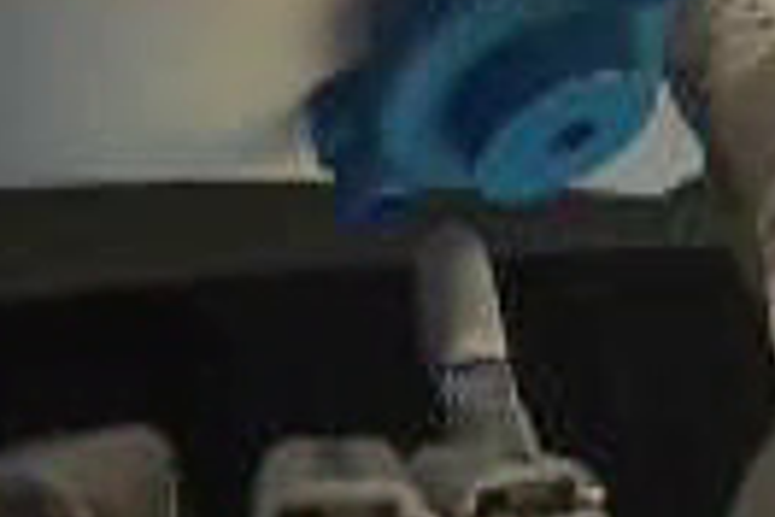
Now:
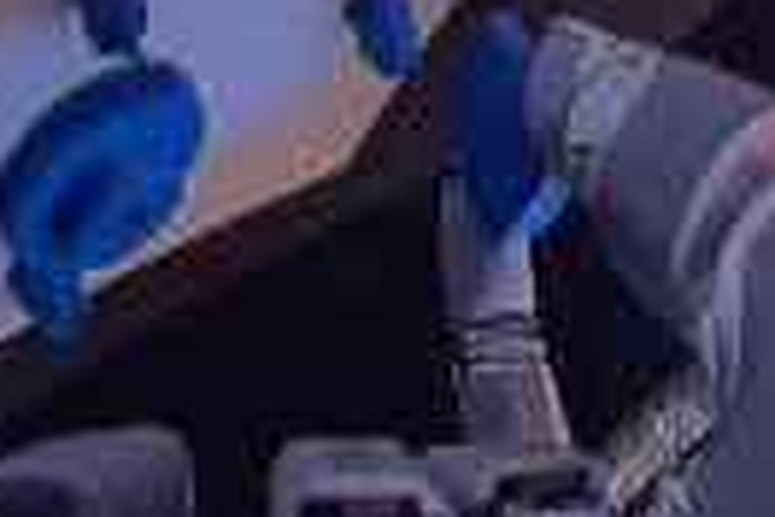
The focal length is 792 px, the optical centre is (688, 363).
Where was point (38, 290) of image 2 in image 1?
[349, 163]
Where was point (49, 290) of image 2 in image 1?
[366, 172]
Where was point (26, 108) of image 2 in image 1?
out of view
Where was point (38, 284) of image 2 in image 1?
[352, 155]
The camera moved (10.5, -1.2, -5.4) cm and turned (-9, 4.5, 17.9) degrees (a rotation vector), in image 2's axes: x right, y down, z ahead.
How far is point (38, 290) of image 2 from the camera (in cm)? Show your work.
In image 1: (349, 163)
Lens distortion: too large to triangulate
Depth ≈ 18.6 cm
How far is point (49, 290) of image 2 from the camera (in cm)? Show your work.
In image 1: (366, 172)
Lens distortion: too large to triangulate
Depth ≈ 18.9 cm
